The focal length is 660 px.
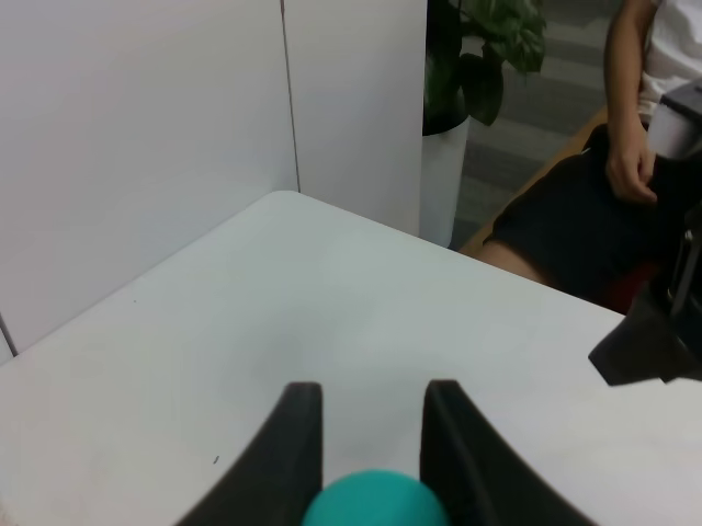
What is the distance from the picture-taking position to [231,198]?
72.5 centimetres

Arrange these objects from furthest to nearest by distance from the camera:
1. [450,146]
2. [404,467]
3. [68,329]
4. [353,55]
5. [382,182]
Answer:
[450,146] > [382,182] > [353,55] > [68,329] > [404,467]

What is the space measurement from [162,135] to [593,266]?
0.60m

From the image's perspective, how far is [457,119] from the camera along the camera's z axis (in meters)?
1.58

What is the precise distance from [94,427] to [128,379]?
50mm

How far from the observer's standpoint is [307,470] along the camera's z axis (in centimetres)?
9.4

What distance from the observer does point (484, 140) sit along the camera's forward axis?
92.70 inches

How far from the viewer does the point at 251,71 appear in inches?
26.80

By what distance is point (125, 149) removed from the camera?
58.2 cm

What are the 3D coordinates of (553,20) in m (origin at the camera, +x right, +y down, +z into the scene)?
(0.877, -1.102, 2.999)

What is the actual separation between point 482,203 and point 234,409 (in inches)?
63.60

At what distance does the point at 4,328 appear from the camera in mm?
547

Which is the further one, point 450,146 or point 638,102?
point 450,146

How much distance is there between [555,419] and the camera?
51.0 cm

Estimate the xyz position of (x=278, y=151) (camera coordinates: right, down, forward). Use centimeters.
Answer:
(-9.1, -13.2, 76.4)

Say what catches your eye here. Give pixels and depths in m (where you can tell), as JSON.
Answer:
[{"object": "person", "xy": [614, 186], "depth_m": 0.919}, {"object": "teal cap", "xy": [373, 503]}, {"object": "potted plant", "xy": [472, 66], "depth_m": 1.525}]

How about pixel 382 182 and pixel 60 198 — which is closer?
pixel 60 198

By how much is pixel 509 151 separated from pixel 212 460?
1.98 meters
